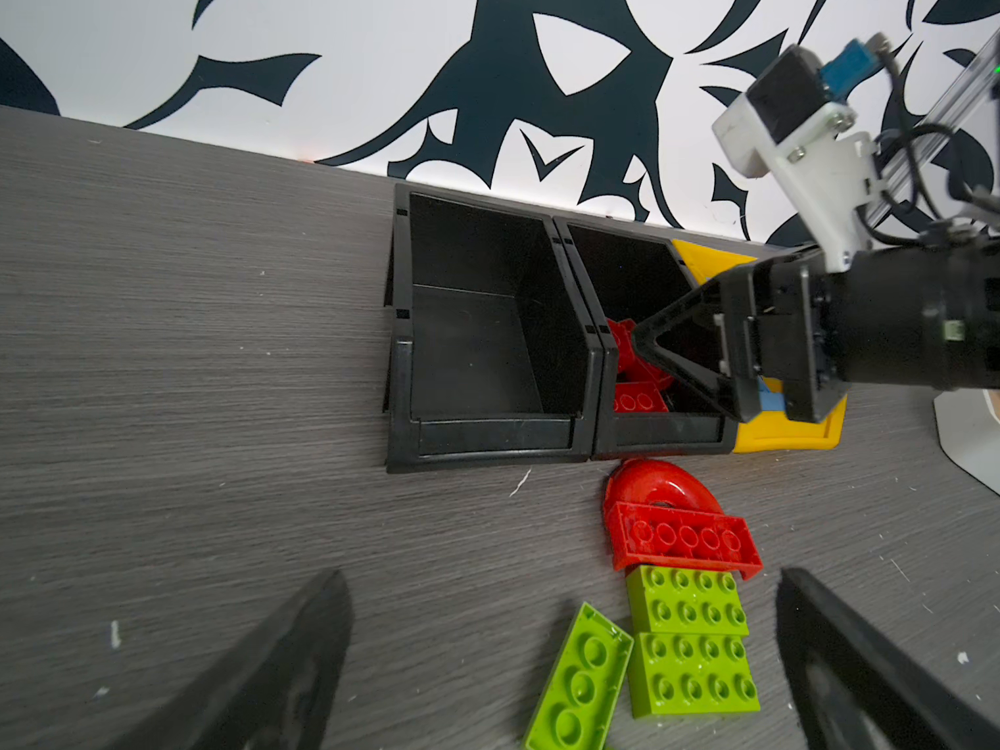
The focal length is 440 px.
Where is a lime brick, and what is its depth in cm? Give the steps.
Pixel: (570, 722)
Edges: (550, 676), (616, 701)
Size in the image = sqrt((616 - 550)**2 + (701 - 676)**2) = 71 px
Physical size ~ 3.4 cm
Distance from the camera = focal length * physical size / size in the image = 440 * 3.4 / 71 = 21.1 cm
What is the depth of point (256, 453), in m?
0.238
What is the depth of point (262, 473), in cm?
23.3
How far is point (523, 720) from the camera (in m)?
0.203
